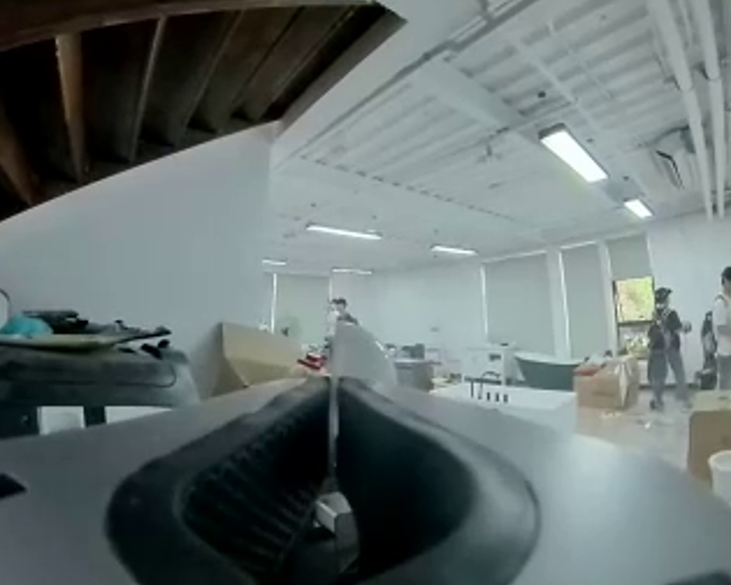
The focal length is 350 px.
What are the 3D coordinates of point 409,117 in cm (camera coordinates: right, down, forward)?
(34.2, -126.4, 233.2)

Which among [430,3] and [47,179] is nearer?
[430,3]

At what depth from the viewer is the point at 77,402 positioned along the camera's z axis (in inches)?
19.71

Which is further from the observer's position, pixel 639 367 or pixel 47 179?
pixel 639 367

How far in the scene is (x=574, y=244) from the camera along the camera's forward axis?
4.839 meters

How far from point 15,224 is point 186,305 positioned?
0.992m

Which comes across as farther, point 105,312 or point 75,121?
point 105,312

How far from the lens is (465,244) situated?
5552 millimetres

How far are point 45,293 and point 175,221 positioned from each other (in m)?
0.780

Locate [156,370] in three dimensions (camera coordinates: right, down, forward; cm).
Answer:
(-43.5, 18.1, 68.3)

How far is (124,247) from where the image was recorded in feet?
5.192

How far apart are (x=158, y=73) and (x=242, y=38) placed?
37.6 centimetres

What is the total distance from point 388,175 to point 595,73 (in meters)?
2.120

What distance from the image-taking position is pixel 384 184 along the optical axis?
3.594 meters

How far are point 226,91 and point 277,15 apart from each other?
58.1 cm

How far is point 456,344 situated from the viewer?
5.875m

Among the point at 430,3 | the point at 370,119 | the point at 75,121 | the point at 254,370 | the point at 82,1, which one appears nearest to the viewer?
the point at 82,1

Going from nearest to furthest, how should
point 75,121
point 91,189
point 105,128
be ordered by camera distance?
point 75,121 → point 105,128 → point 91,189

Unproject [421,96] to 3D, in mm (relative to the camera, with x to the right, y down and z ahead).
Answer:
(395, -1289, 2079)

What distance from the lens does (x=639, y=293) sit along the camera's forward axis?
4.410 meters

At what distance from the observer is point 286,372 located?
207.8cm

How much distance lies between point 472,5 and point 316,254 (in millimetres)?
4592

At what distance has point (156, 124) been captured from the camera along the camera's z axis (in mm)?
1448
